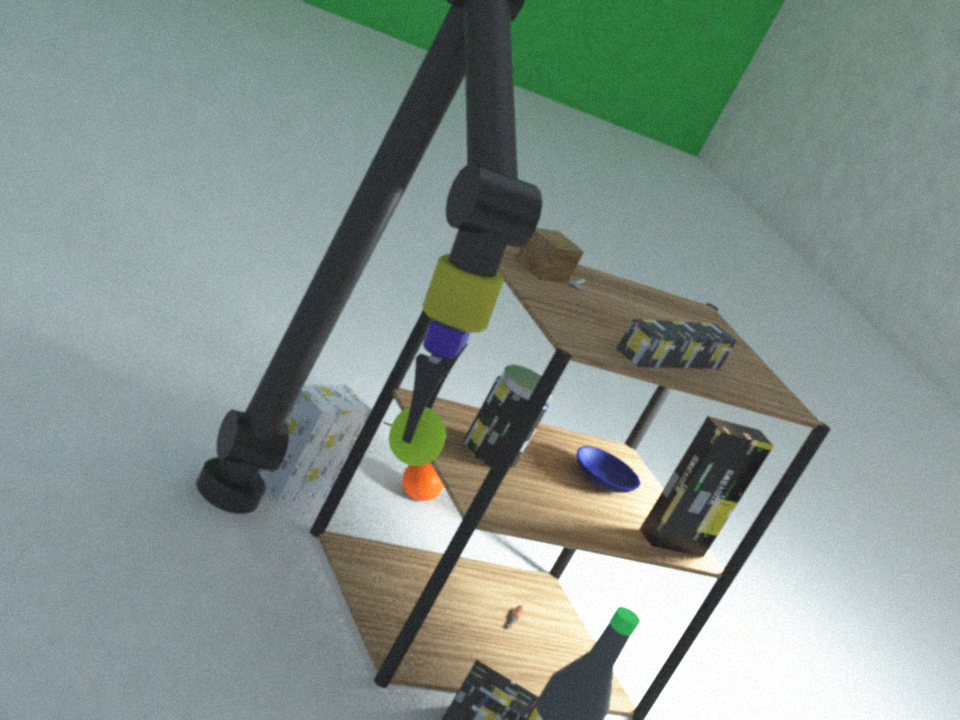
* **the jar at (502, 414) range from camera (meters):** 2.00
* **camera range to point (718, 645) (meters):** 2.47
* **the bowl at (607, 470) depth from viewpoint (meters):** 2.18
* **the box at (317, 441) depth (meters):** 2.20
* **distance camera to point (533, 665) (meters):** 2.14
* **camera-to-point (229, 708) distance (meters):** 1.78
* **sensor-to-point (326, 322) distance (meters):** 2.04
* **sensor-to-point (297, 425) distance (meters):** 2.20
